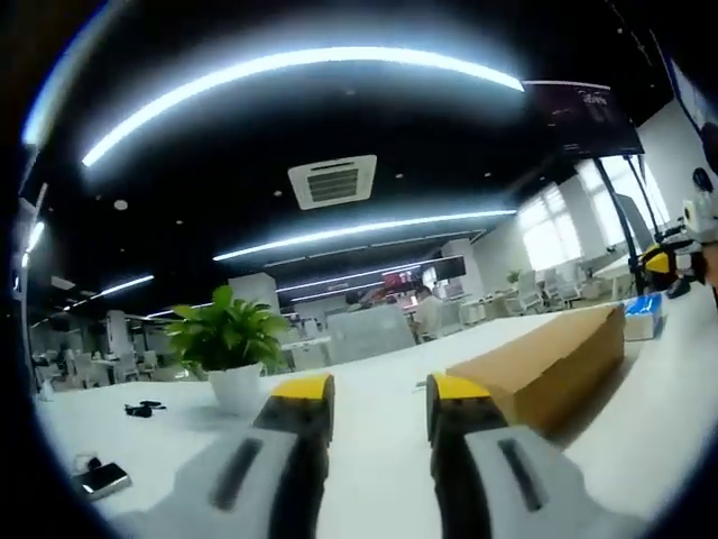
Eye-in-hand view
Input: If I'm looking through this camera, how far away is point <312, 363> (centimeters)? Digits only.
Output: 280
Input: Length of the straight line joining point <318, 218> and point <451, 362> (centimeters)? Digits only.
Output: 323
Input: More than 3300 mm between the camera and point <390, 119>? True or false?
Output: False
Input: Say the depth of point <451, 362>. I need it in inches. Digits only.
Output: 25
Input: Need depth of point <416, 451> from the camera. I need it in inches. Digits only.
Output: 9
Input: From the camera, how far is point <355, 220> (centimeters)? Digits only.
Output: 388
